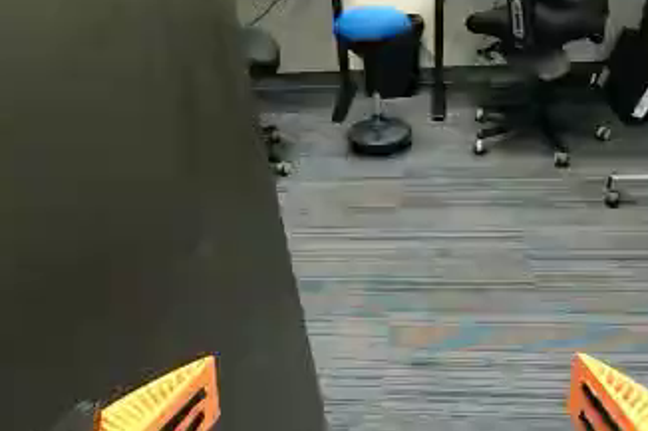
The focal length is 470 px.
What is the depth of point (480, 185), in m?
1.957
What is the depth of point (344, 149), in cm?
231.0
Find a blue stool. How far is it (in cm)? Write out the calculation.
Position in the image: (370, 30)
Endpoints: (373, 6), (373, 155)
Apparent size = 155 - 6 = 149 px
True size ≈ 61.4 cm
Distance from the camera = focal length * true size / apparent size = 470 * 61.4 / 149 = 193.7 cm
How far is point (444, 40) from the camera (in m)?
2.593
